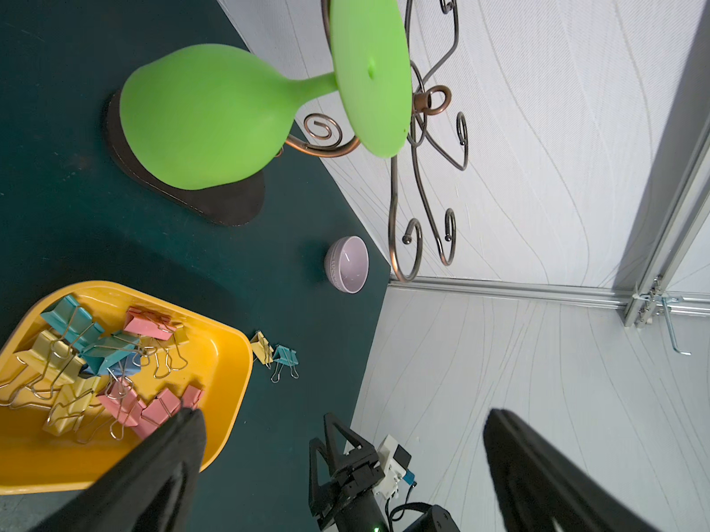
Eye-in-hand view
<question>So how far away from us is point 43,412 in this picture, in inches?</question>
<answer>11.0 inches</answer>
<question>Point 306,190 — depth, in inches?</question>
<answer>22.7 inches</answer>
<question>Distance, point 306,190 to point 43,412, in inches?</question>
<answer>17.8 inches</answer>
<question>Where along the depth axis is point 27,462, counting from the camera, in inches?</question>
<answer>10.0 inches</answer>
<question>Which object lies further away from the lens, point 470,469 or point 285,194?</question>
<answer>Point 470,469</answer>
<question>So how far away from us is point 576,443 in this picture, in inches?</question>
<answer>23.2 inches</answer>
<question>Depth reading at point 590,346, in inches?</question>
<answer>25.7 inches</answer>
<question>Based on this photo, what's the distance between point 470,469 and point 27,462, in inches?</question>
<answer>27.3 inches</answer>
